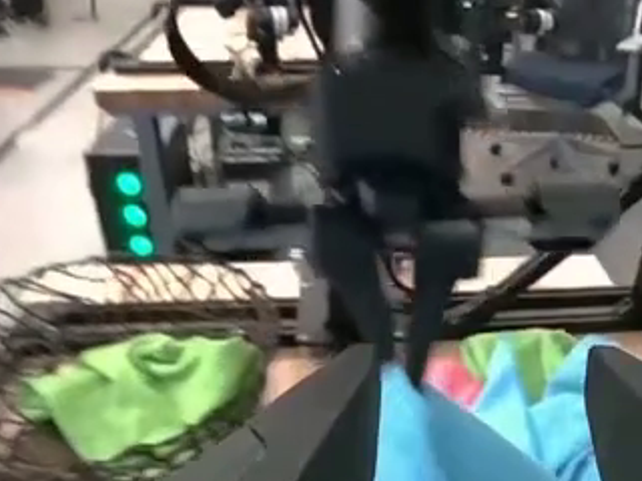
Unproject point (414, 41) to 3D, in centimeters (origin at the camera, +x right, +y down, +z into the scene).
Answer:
(3.8, -8.0, 26.2)

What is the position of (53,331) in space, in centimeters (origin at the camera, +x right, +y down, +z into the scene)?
(-29.1, 10.2, 77.3)

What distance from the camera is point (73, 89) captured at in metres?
4.662

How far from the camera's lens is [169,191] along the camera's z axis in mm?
2167

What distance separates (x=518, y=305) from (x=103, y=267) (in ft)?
1.742

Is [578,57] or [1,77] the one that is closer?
[578,57]

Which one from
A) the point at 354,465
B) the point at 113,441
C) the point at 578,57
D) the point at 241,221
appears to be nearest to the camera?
the point at 354,465

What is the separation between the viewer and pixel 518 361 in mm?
642

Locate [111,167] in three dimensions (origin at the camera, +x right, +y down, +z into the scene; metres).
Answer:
(-0.666, -0.236, 2.266)

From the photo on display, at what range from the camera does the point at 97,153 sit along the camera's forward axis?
2.262 m

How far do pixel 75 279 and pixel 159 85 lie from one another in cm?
98.4

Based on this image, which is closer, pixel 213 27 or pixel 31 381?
pixel 31 381

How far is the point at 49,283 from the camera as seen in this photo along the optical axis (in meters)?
0.774

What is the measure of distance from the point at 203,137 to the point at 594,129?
1981mm

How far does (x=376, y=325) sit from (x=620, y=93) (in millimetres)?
3140

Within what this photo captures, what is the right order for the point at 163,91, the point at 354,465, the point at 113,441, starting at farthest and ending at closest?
the point at 163,91 > the point at 113,441 > the point at 354,465

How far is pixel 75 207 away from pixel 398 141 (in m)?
3.106

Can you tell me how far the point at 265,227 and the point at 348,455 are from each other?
0.665 feet

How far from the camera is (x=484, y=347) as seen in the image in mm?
716

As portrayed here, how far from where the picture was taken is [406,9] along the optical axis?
0.818ft

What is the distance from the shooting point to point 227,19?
2102mm

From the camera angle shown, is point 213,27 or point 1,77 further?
point 1,77

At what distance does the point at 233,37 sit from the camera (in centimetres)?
199.3
